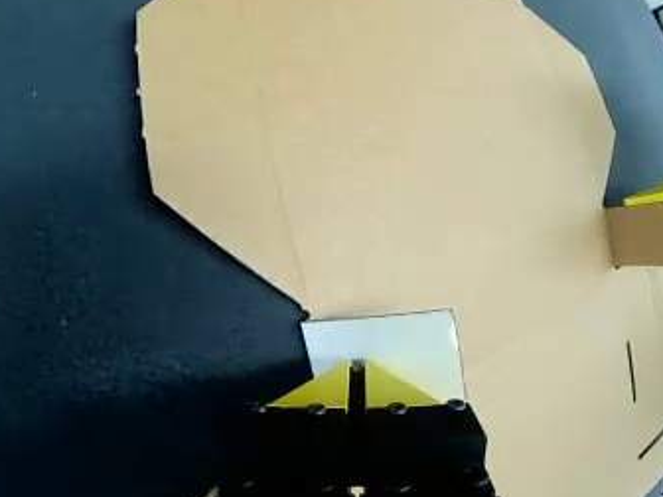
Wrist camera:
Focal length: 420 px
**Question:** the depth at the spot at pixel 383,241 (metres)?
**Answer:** 0.133 metres

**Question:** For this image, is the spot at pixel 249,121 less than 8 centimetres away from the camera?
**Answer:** no

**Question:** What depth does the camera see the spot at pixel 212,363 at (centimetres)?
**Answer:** 10.6 centimetres

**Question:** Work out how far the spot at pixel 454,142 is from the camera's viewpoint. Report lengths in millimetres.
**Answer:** 155 millimetres

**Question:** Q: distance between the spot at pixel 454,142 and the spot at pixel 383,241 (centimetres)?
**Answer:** 5.4 centimetres

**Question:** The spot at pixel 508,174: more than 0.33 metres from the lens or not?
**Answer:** no

